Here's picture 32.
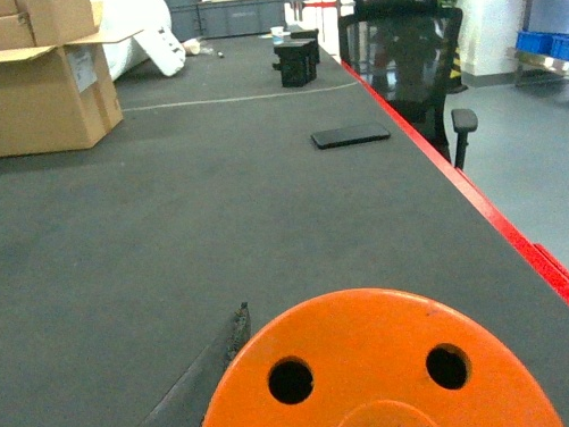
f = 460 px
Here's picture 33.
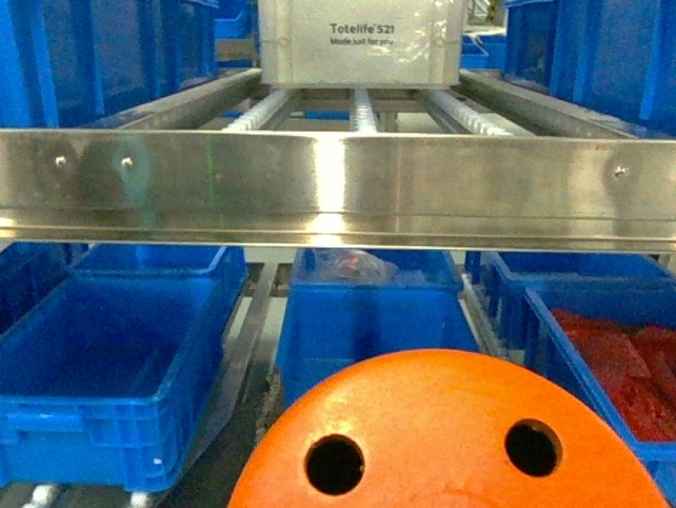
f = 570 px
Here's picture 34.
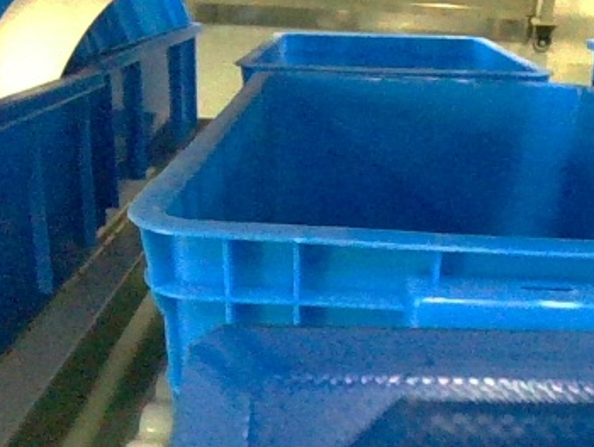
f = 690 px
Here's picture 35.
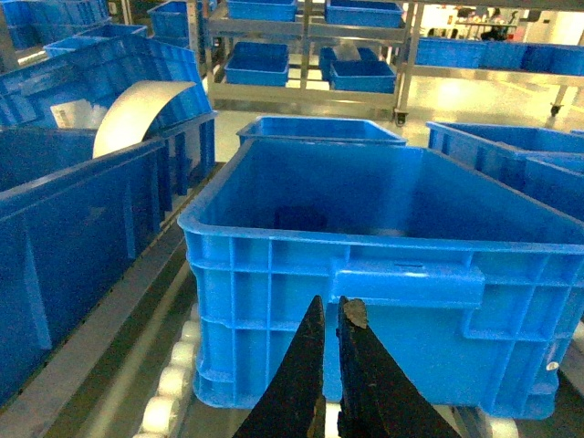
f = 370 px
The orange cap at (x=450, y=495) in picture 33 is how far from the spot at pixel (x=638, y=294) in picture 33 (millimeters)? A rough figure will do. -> 1214 mm.
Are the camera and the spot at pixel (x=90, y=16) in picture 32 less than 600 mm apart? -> No.
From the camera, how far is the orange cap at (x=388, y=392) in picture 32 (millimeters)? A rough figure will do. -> 75 mm.
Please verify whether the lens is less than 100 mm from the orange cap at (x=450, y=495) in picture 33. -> Yes.
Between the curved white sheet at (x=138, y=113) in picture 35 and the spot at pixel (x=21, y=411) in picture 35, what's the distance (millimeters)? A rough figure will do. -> 419 mm.
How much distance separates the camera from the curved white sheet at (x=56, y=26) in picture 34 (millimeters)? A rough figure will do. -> 587 mm.
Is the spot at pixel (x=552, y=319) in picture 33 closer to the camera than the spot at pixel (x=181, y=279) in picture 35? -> No.
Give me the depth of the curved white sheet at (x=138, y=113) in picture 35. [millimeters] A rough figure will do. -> 556 mm.
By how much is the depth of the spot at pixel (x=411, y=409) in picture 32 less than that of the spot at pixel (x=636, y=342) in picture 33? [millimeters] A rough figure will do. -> 1002 mm.
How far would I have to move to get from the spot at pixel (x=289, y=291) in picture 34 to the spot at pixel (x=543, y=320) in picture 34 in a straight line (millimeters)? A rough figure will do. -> 97 mm.
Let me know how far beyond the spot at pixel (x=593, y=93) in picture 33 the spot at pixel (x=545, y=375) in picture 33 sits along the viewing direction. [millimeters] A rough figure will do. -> 284 mm.
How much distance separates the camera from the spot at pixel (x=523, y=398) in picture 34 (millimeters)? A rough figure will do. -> 80 mm.
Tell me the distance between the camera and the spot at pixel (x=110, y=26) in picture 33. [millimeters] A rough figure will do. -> 649 mm.
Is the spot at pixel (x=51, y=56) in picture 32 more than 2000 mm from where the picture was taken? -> No.
